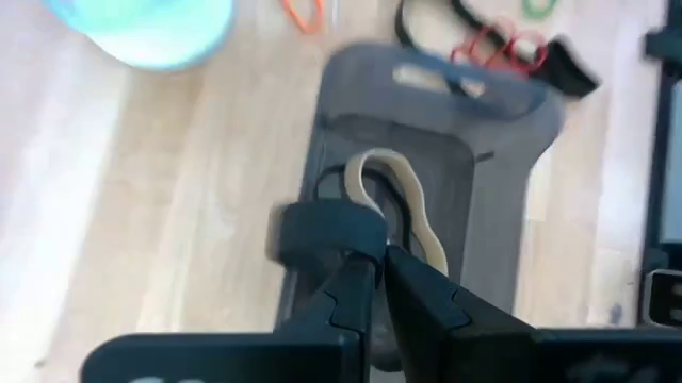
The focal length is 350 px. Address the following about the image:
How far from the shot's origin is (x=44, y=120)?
8.94 inches

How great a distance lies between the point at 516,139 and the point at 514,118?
16mm

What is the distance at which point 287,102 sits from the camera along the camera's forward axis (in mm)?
254

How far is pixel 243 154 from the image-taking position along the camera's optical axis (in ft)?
0.804

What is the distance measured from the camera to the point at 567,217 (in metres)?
0.279

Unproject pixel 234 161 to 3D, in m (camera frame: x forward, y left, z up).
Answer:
(0.244, 0.077, 0.024)

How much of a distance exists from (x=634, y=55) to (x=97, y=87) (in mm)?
441

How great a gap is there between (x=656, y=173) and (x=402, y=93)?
25.3 cm

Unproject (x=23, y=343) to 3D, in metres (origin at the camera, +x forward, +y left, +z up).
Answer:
(0.211, 0.197, -0.091)

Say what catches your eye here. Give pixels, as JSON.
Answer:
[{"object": "tan rubber band", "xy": [410, 202]}]

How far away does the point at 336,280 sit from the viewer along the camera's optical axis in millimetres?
80

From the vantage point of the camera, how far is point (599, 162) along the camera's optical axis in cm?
29.0

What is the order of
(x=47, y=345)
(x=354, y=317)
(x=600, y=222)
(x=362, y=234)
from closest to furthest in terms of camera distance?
(x=354, y=317)
(x=362, y=234)
(x=47, y=345)
(x=600, y=222)

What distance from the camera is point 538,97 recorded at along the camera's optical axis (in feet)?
0.639

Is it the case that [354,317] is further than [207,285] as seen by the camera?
No

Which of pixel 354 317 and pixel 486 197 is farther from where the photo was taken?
pixel 486 197

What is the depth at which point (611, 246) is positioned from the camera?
28.2cm

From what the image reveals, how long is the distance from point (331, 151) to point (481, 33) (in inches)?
6.42
